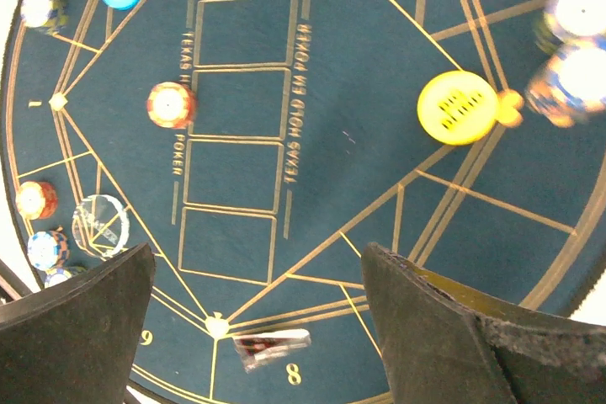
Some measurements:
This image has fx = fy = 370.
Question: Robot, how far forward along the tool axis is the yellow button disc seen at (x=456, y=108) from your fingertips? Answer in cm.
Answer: ~14.1 cm

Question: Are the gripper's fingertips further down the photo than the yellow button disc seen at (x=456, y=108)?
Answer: yes

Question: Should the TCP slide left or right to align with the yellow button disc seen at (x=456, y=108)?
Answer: right

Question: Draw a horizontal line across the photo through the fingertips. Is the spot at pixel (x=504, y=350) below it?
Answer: yes

